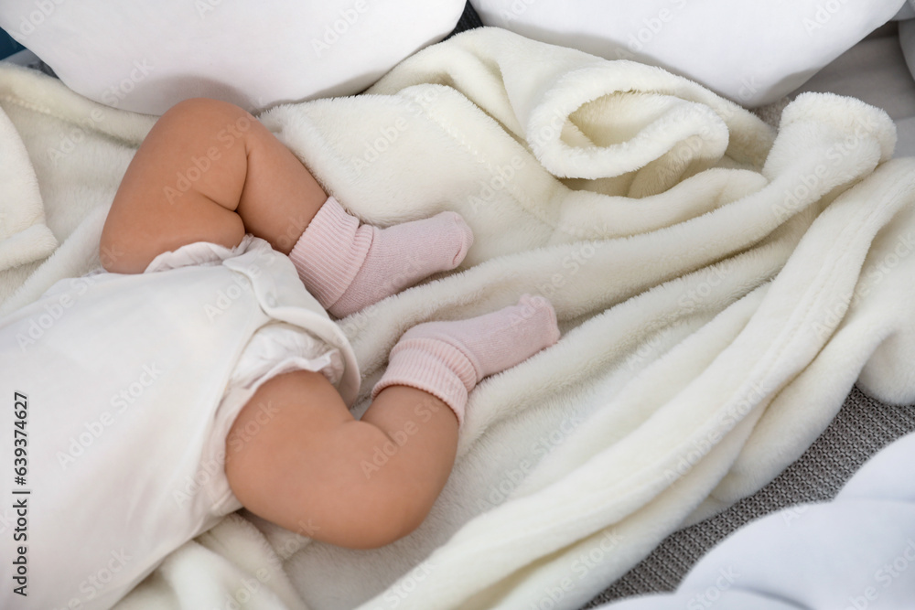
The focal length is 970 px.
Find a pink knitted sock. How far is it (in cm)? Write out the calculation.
Pixel: (373, 255)
Endpoints: (296, 268), (472, 240)
Span in the image = √((472 − 296)² + (268 − 240)²) = 178 px
True span ≈ 8.5 cm
Distance = focal length × true span / span in the image = 970 × 8.5 / 178 = 46.3 cm
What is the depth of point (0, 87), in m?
0.510
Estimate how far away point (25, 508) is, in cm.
36.7
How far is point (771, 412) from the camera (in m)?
0.395
